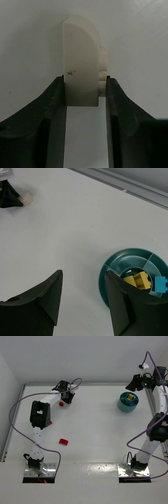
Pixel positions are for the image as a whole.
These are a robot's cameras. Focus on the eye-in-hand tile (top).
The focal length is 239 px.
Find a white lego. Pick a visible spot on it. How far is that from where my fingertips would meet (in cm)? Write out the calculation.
Where the fingertips would meet: at (87, 82), depth ~ 14.9 cm
White lego: at (81, 56), depth ~ 12.7 cm
Ahead = object depth - fingertip depth = 12.7 - 14.9 = -2.2 cm
Right of the fingertips ~ -0.2 cm
Down from the fingertips ~ -1.7 cm
Total distance = sqrt(ahead**2 + right**2 + down**2) = sqrt((-2.2)**2 + (-0.2)**2 + (-1.7)**2) = 2.8 cm
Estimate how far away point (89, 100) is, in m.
0.134
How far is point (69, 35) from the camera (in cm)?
12.5
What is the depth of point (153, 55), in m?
0.155
